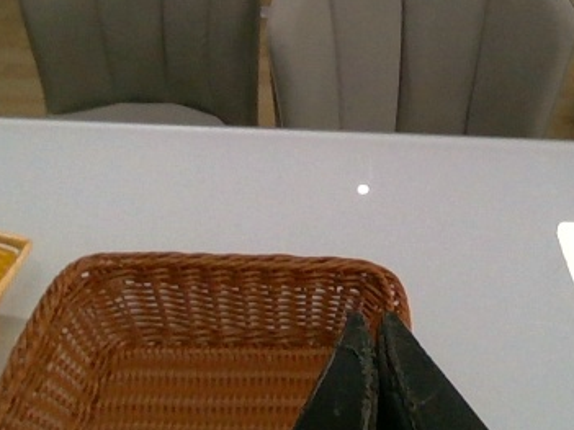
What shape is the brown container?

It is rectangular with rounded corners.

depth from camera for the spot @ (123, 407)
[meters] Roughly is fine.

0.45 m

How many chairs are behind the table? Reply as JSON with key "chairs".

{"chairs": 2}

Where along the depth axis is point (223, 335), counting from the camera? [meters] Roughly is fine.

0.49 m

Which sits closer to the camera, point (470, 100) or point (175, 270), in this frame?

point (175, 270)

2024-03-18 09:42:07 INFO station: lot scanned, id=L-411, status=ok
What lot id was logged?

L-411

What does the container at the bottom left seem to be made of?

It seems to be made of woven wicker or rattan.

